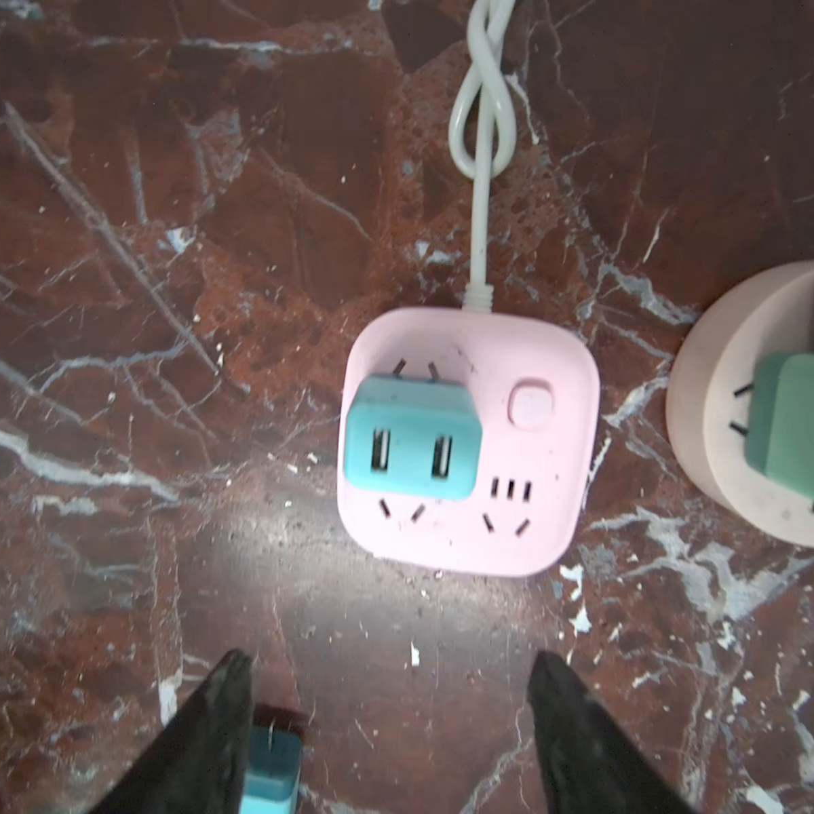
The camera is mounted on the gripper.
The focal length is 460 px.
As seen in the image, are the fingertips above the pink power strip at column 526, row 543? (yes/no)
no
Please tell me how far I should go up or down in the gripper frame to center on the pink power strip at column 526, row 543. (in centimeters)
down: 4.1 cm
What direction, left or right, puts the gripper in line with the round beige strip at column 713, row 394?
right
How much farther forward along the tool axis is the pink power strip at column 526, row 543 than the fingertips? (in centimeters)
8.1 cm
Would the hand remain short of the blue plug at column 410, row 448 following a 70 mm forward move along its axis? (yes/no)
no
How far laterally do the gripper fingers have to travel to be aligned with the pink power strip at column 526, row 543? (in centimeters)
right: 5.9 cm
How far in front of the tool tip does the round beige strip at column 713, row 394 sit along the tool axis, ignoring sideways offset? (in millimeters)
90 mm
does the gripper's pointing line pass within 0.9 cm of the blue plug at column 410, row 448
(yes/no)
no
